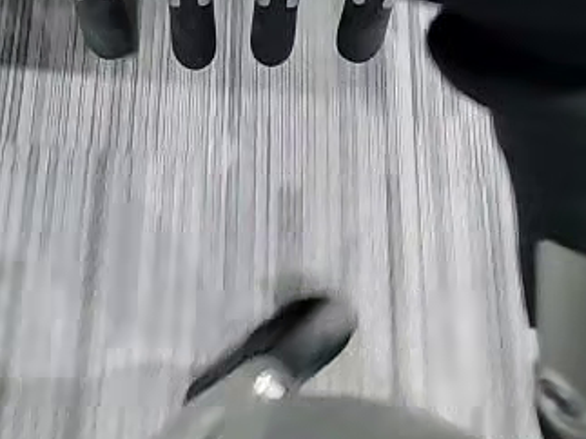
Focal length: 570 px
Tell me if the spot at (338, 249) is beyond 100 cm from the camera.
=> no
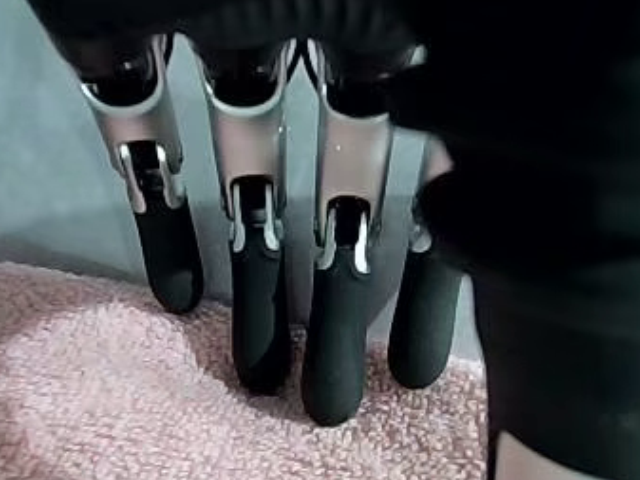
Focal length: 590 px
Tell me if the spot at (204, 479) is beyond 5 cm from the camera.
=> yes
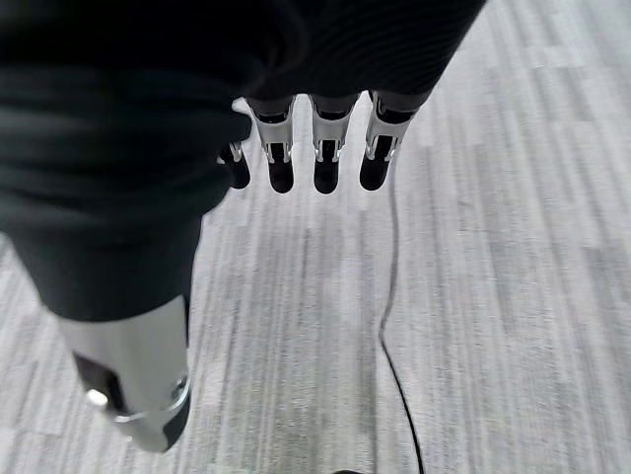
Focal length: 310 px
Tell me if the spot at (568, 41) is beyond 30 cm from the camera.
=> yes
